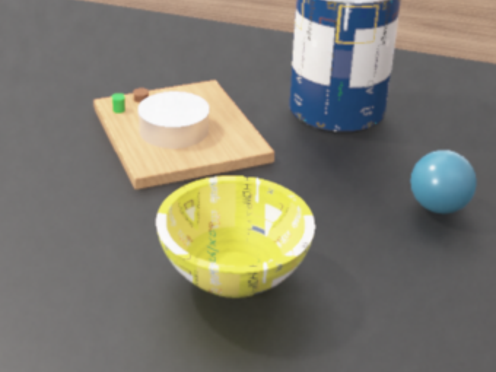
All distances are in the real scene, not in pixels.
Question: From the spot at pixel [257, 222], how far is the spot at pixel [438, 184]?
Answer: about 11.6 cm

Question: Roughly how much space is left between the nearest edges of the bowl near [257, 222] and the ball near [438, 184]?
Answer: about 9.0 cm

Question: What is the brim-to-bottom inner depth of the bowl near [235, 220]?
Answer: about 3.6 cm

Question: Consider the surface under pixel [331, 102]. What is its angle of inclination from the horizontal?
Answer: about 90 deg

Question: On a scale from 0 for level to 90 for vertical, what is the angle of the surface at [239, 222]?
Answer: about 53 deg

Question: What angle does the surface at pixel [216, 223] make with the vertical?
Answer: about 37 deg

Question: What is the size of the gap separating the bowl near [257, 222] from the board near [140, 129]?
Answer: about 6.6 cm

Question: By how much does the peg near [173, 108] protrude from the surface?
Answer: about 1.8 cm

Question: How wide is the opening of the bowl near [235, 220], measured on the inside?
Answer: about 7.7 cm

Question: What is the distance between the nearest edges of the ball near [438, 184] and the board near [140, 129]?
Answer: about 9.6 cm

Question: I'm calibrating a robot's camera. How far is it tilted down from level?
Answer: about 34 deg

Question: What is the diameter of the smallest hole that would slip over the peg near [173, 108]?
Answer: about 5.1 cm

